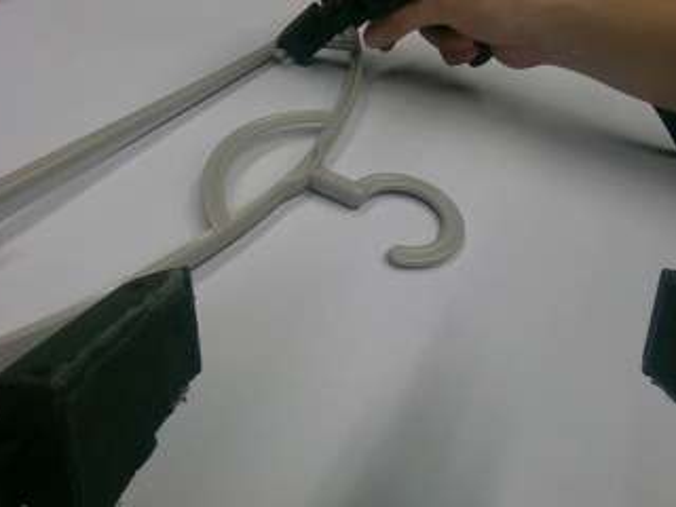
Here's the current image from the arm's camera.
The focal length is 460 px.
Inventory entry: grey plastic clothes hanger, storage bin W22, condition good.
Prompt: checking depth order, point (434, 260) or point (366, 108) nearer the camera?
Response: Point (434, 260) is closer to the camera.

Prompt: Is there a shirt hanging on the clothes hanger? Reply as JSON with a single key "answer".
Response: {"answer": "no"}

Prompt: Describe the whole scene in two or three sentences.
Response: A grey plastic clothes hanger lies on a plain white surface, with its curved hook pointing to the right. A person's hand reaches in from the top right, holding a dark object against the hanger. Dark gripper fingers show at the left and right edges of the view.

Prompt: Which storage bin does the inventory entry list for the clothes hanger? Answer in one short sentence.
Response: The clothes hanger is listed in storage bin W22.

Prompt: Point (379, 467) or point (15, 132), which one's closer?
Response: Point (379, 467) is closest.

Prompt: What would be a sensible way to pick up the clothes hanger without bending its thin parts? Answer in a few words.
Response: Grip it gently by the frame.

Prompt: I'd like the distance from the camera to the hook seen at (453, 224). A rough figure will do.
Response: Depth: 24 cm.

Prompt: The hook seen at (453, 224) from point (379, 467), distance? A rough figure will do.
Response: Somewhere around 13 cm.

